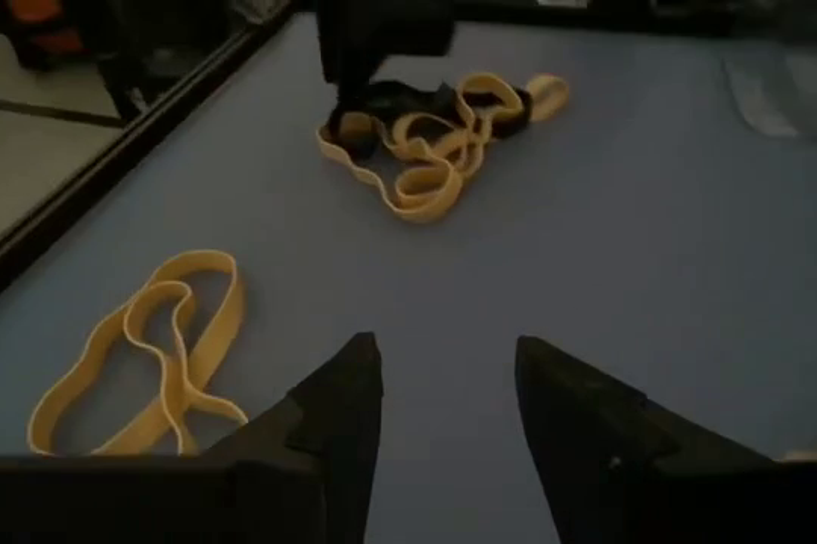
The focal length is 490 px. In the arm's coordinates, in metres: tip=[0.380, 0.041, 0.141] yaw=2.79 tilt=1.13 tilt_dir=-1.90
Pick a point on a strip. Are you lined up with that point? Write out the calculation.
Strip: pixel (188, 369)
Going straight down, the gripper lands: below the image
Offset right in the image ~ -0.130 m
Offset up in the image ~ 0.079 m
Image right, in the arm's axes = (cos(yaw), sin(yaw)) = (cos(2.79), sin(2.79)) = (-0.939, 0.344)
Image up, in the arm's axes = (-sin(yaw), cos(yaw)) = (-0.344, -0.939)
Move = offset right * image right + offset up * image up = -0.130 * (-0.939, 0.344) + 0.079 * (-0.344, -0.939) = (0.095, -0.119) m
Target = tip + move = (0.380, 0.041) + (0.095, -0.119) = (0.475, -0.078) m
Distance to move = sqrt(0.095**2 + (-0.119)**2) = 0.152 m
Lined up (within 0.02 m)? 0.152 >= 0.02, so no
